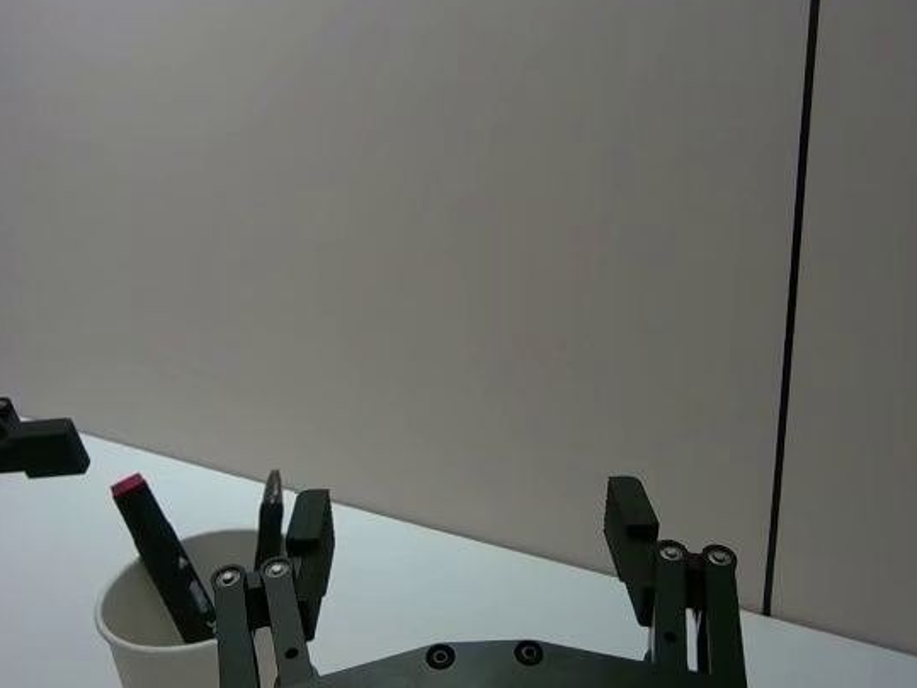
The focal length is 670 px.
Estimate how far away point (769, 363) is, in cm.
38.6
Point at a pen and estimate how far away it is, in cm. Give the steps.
Location: (152, 554)
Endpoints: (145, 569), (184, 549)
Apparent size = sqrt((184 - 145)^2 + (569 - 549)^2) = 44 px
Real size: about 1.9 cm
Depth = focal length * real size / apparent size = 670 * 1.9 / 44 = 28.9 cm
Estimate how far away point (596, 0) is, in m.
0.384
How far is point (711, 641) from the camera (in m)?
0.120
